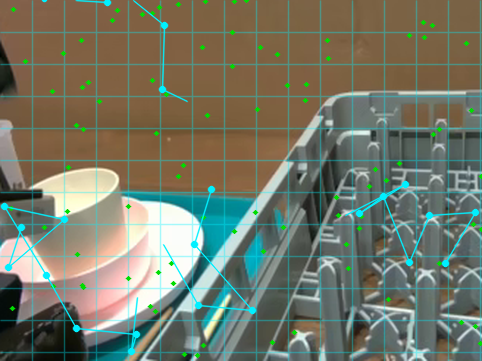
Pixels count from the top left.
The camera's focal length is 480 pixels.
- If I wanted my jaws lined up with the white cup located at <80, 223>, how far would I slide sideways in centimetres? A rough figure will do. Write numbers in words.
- Left: sixteen centimetres
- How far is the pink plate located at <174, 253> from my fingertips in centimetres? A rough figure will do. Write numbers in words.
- Thirty-three centimetres
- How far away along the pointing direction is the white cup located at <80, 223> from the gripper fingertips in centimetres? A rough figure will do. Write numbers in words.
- Twenty-two centimetres
